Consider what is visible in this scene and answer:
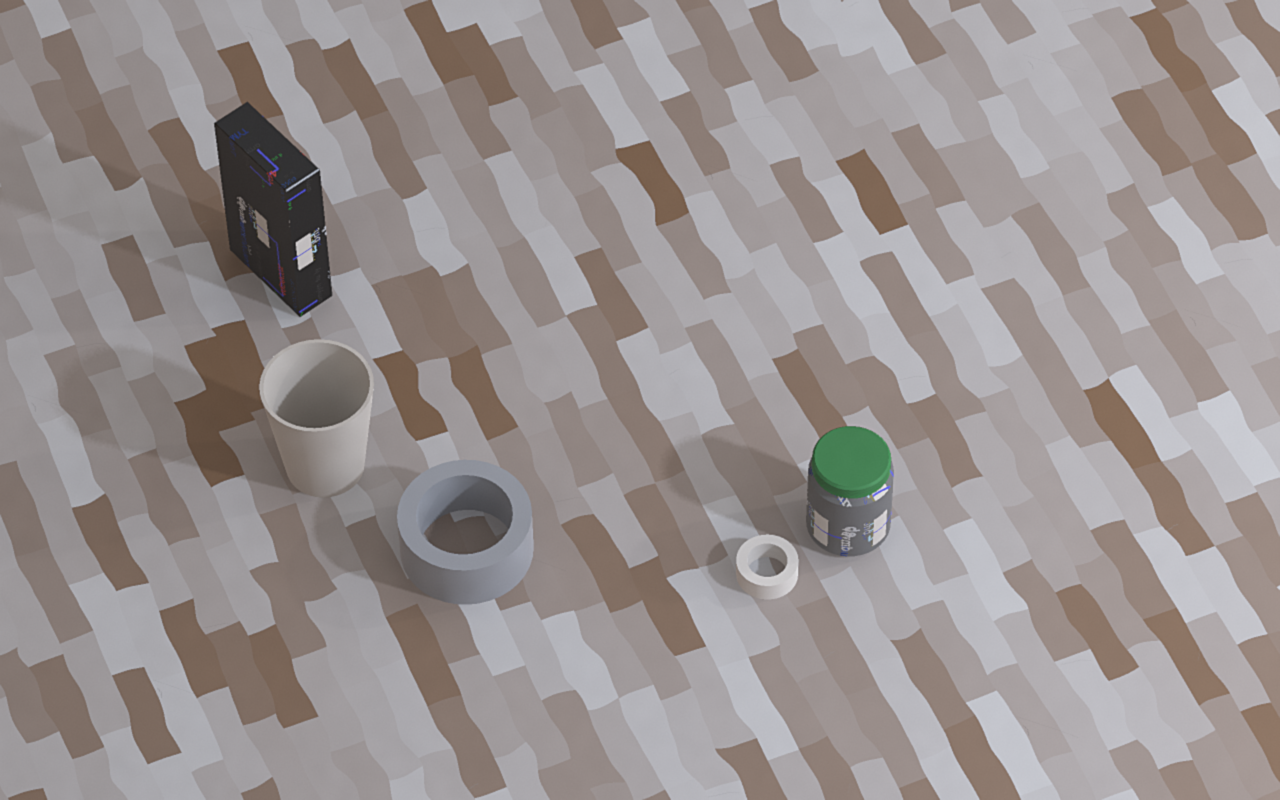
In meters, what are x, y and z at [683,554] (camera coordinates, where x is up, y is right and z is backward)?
(-0.122, 0.034, -3.672)

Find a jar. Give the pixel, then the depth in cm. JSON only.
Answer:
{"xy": [849, 491], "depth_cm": 359.5}

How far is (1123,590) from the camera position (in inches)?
143.64

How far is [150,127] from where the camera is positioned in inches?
154.93

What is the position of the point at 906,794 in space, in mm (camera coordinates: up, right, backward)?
(-301, 203, -3539)

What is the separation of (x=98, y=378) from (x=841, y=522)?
0.63 metres

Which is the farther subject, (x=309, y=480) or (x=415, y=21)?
(x=415, y=21)

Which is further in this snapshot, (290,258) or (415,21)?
(415,21)

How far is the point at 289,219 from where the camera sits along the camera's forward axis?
3.71m

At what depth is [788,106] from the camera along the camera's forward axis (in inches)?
155.26

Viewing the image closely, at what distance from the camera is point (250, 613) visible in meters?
3.64

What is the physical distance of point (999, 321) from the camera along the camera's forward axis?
3806mm

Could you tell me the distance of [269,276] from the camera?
12.520ft

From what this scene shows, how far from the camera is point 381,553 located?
3.67 metres

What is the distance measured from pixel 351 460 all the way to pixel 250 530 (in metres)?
0.10

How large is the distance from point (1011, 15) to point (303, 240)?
67.8 cm

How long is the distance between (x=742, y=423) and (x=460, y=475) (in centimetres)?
24.4

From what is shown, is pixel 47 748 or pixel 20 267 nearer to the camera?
pixel 47 748
